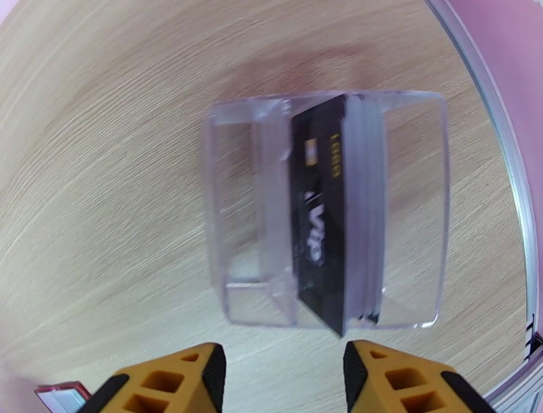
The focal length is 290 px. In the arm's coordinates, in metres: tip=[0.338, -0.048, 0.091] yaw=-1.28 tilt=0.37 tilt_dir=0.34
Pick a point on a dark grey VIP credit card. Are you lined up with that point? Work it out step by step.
Dark grey VIP credit card: at (317, 187)
Going straight down, the gripper lands at: (288, 278)
Offset right in the picture ~ 0.011 m
Offset up in the picture ~ 0.056 m
Picture right, in the arm's axes = (cos(yaw), sin(yaw)) = (cos(-1.28), sin(-1.28)) = (0.287, -0.958)
Picture up, in the arm's axes = (-sin(yaw), cos(yaw)) = (0.958, 0.287)
Move = offset right * picture right + offset up * picture up = 0.011 * (0.287, -0.958) + 0.056 * (0.958, 0.287) = (0.057, 0.006) m
Goal = tip + move = (0.338, -0.048) + (0.057, 0.006) = (0.395, -0.042) m
Length of the move = sqrt(0.057**2 + 0.006**2) = 0.057 m
Lined up (within 0.02 m)? 0.057 >= 0.02, so no
